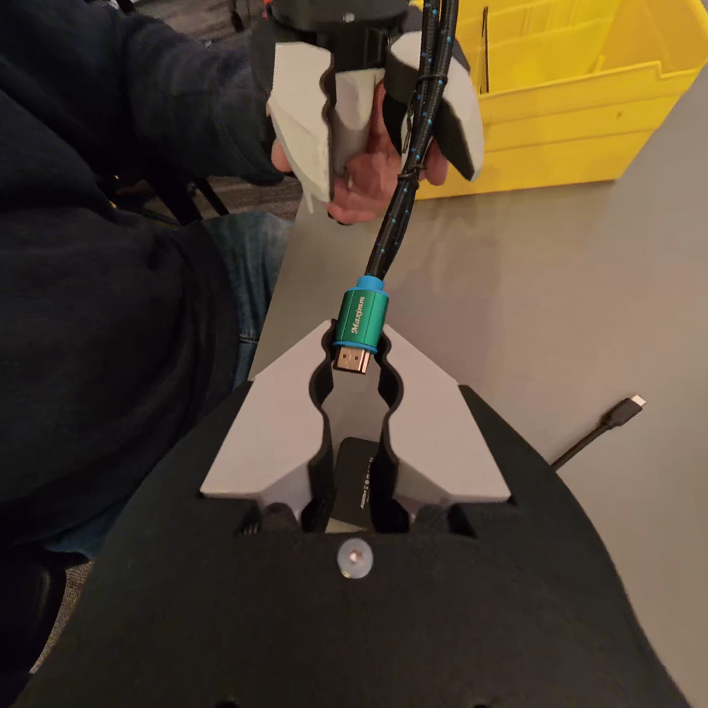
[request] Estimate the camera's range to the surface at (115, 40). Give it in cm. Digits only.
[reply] 27.9
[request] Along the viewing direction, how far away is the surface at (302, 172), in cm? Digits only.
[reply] 12.1
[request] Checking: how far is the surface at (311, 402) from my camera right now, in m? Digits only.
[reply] 0.086
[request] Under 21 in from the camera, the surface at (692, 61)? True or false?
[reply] True.
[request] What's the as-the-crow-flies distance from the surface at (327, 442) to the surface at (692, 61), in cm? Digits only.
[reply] 38.0
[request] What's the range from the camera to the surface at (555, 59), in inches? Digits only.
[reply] 14.2
